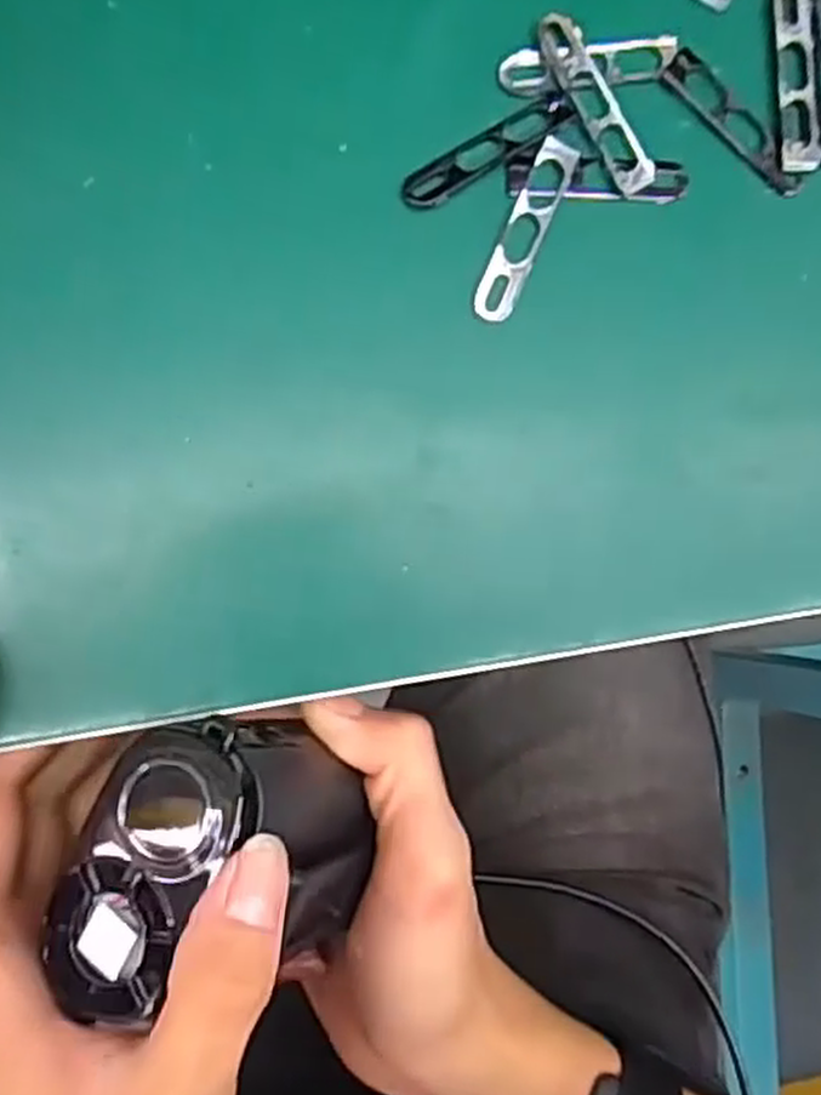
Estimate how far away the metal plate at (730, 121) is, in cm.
23.1
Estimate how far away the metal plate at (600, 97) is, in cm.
22.4
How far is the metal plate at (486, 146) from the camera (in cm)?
22.1
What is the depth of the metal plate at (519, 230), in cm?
22.4
